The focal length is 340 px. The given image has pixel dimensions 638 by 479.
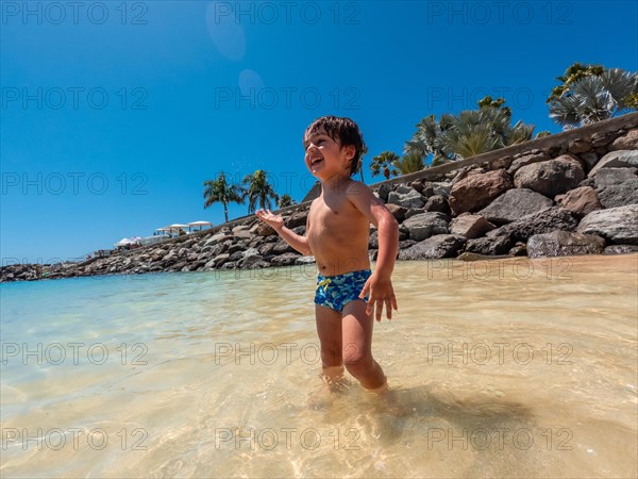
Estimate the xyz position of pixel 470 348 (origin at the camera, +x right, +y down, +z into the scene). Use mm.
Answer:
(989, 711, 2215)

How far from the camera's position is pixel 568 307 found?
2871 mm

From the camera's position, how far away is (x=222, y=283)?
315 inches

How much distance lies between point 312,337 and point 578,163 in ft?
30.4

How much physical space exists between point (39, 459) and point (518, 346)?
256cm

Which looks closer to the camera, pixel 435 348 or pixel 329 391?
pixel 329 391

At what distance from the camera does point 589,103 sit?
660 inches

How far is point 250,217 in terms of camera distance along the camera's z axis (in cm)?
1875

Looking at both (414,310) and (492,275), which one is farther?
(492,275)

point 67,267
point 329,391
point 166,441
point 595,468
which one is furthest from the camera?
point 67,267

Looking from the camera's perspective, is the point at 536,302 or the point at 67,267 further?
the point at 67,267

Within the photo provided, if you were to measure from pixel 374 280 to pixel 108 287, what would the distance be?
1152 cm

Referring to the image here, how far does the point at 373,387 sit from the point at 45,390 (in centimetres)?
215

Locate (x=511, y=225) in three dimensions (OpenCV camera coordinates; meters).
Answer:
(4.19, -0.31, 7.36)

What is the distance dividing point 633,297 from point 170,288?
8.00m

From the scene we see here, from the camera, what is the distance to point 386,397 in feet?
5.34

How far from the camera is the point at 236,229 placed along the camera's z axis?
1728 cm

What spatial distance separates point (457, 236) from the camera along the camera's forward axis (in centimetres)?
804

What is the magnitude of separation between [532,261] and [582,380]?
4.79 m

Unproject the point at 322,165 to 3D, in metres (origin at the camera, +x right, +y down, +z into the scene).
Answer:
(0.02, -0.43, 1.97)

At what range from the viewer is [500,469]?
3.52 feet

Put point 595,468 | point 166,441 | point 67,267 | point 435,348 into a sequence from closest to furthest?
point 595,468 → point 166,441 → point 435,348 → point 67,267

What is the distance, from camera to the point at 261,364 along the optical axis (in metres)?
2.32
